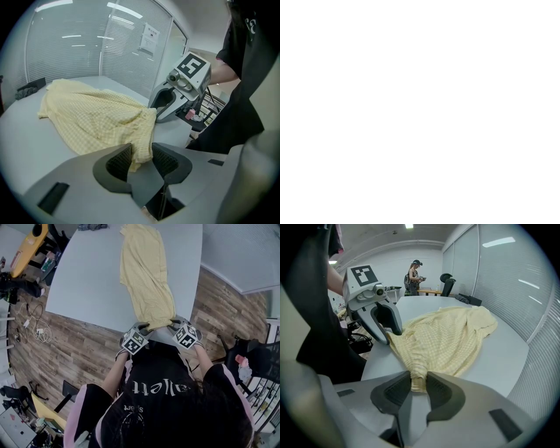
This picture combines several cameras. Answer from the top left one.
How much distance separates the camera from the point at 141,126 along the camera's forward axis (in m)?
0.139

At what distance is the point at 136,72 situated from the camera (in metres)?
1.006

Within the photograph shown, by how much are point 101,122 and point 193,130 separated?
1.043 m

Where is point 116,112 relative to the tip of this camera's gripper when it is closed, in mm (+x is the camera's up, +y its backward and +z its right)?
(51, -40, -64)

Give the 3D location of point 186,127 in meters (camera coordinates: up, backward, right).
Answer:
(-0.054, -0.192, 0.153)

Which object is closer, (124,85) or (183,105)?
(183,105)

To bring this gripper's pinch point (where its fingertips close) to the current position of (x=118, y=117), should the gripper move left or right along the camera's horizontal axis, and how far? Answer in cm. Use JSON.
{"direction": "left", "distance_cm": 5.4}

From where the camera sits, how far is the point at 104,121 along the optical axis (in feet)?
0.386

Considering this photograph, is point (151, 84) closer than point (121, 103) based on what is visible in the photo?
No

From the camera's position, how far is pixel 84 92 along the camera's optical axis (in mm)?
197

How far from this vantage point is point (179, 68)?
12.7cm

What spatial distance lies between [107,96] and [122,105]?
6.7cm

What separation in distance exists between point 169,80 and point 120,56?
95.2 cm

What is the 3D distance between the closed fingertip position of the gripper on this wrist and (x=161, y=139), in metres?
0.051

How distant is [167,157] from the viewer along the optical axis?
0.061 m

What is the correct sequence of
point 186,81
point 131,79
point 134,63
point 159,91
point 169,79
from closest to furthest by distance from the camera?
point 186,81 < point 169,79 < point 159,91 < point 134,63 < point 131,79

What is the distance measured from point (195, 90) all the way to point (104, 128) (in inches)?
8.31

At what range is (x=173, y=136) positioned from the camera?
0.154 m

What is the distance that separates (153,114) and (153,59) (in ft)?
4.280

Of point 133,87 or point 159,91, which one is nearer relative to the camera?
point 159,91

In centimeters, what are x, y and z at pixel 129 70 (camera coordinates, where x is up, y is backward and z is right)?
(65.1, -92.2, -17.0)

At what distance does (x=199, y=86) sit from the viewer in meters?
0.099

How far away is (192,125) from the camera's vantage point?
2.478 feet

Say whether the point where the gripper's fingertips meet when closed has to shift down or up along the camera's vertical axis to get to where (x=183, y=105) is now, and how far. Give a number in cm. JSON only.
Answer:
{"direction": "up", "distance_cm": 6.9}

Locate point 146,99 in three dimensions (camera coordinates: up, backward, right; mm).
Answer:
(64, -322, 32)

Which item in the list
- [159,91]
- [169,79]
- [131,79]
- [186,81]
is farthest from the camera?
[131,79]

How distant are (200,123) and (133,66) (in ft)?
4.549
